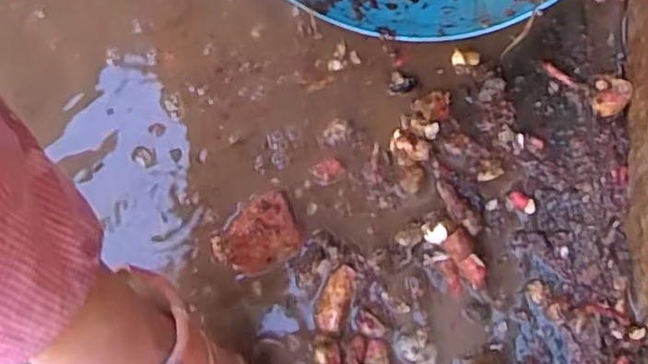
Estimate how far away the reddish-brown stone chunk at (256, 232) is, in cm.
42.4
